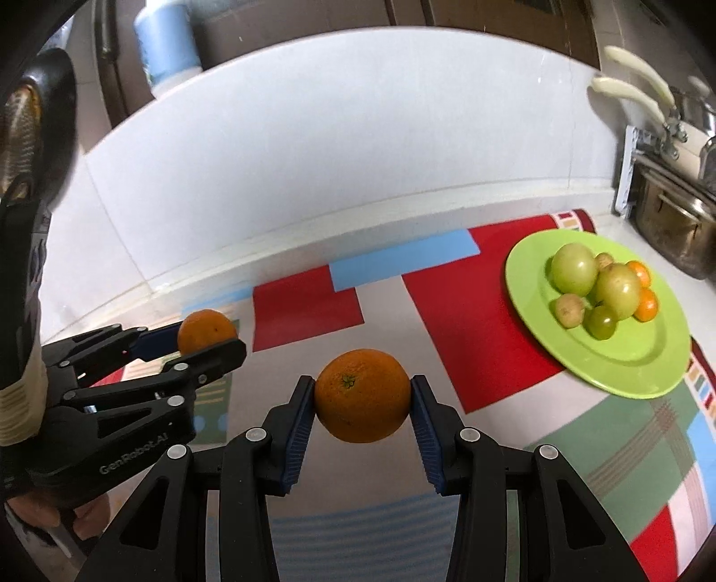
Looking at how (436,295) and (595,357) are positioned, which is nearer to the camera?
(595,357)

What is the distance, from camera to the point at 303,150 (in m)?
0.225

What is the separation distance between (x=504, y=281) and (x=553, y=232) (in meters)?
0.109

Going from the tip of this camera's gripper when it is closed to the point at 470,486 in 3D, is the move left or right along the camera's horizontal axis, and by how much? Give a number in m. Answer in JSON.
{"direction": "right", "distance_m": 0.026}

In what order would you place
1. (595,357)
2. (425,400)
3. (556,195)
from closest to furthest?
1. (425,400)
2. (595,357)
3. (556,195)

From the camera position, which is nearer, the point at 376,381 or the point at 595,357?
the point at 376,381

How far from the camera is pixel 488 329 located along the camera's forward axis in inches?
8.03

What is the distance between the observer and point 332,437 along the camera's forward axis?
16.7 centimetres

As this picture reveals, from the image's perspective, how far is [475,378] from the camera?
0.178 m

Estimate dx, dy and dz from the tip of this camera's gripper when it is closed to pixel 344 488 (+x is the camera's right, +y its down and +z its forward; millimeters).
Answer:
(-11, 71, 11)

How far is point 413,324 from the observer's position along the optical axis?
224mm

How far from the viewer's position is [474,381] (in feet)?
0.578

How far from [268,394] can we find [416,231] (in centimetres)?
21.6

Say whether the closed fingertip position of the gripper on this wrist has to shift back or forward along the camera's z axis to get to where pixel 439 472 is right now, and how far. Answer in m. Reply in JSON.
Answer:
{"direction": "back", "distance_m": 0.063}

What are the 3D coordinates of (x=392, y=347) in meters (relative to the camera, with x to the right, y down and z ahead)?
(0.023, 0.030, 0.213)

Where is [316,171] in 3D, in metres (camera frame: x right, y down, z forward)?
(-0.044, -0.132, 0.242)

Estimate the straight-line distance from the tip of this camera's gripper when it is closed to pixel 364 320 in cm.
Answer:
11.3

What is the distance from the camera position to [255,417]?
0.186 meters

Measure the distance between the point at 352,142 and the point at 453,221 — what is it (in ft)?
0.451

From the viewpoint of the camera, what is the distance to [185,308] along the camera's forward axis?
0.940 feet

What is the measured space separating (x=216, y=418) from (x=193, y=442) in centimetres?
3.0

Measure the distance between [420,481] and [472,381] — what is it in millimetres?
77

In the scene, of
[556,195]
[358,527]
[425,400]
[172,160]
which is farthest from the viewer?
[556,195]

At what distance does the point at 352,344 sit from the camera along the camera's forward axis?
0.730 ft

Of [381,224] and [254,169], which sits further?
[381,224]

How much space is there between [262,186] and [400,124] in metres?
0.148

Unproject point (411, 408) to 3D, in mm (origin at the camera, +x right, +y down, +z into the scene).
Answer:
(20, 41, 107)
